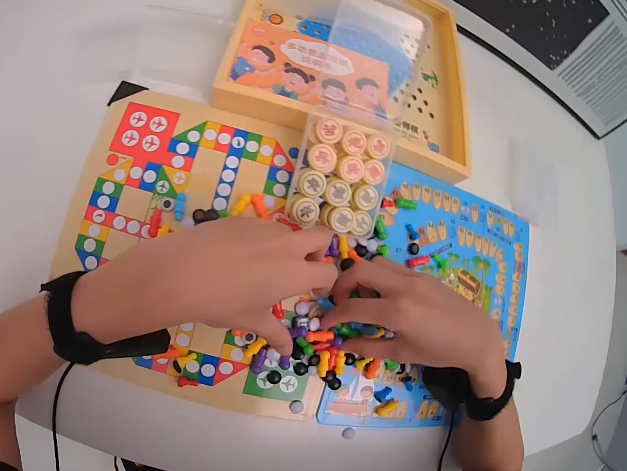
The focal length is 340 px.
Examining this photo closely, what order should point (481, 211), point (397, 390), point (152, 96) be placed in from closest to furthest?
point (152, 96) → point (397, 390) → point (481, 211)

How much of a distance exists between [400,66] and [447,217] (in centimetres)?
20.6

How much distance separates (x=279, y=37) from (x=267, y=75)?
63mm

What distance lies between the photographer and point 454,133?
15.81 inches

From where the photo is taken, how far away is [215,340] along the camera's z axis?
28.5cm

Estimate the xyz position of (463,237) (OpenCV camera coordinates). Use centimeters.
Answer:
(18.6, 0.4, 38.4)

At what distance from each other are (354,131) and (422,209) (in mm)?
126

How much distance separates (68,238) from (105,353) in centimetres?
13.9

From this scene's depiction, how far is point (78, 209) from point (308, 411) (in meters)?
0.299

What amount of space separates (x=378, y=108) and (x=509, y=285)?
0.292 m

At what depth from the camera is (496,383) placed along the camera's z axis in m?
0.244

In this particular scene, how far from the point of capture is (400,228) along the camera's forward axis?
356 mm

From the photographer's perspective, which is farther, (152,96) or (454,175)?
(454,175)

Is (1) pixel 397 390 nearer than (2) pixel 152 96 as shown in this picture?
No

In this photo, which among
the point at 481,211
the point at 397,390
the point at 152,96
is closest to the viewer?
the point at 152,96

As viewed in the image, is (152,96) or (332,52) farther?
(332,52)

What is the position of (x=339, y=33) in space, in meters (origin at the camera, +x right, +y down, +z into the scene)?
(0.045, -0.256, 0.376)

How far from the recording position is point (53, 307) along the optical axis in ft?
0.529

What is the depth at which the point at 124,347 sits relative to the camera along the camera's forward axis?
0.639 feet

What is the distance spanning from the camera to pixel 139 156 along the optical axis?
285mm

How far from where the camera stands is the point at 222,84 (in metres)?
0.286

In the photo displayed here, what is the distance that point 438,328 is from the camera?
0.790 ft

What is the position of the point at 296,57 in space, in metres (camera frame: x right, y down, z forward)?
(-0.012, -0.203, 0.348)
